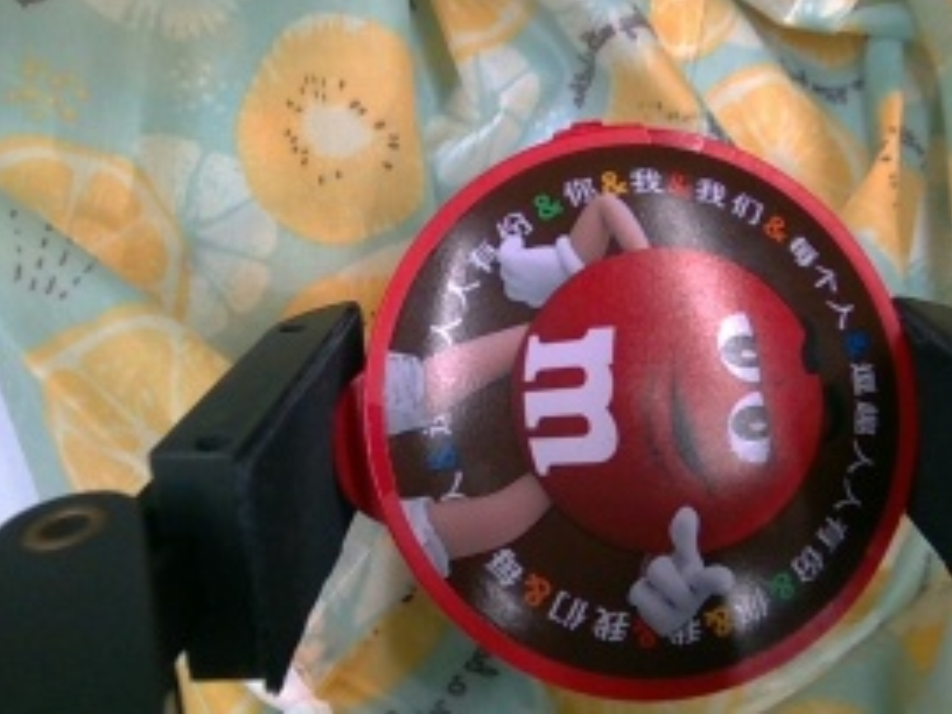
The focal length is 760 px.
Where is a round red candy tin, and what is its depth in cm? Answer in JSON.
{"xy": [638, 411], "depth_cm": 8.4}
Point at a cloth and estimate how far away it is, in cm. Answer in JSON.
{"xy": [176, 78], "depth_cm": 15.9}
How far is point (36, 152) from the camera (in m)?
0.139
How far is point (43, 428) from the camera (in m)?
0.125
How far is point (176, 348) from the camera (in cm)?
12.5
